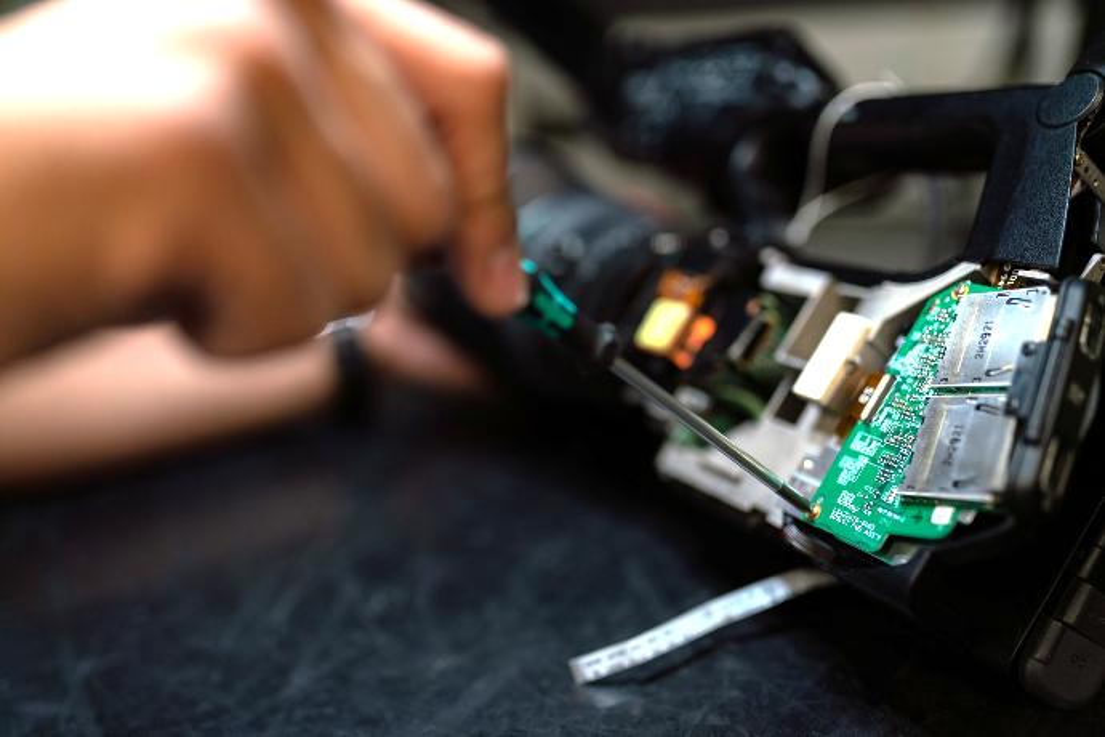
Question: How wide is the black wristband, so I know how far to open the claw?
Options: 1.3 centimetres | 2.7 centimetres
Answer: 1.3 centimetres

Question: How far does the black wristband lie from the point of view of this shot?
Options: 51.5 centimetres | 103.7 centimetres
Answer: 51.5 centimetres

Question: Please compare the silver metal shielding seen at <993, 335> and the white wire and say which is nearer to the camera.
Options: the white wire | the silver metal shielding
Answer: the silver metal shielding

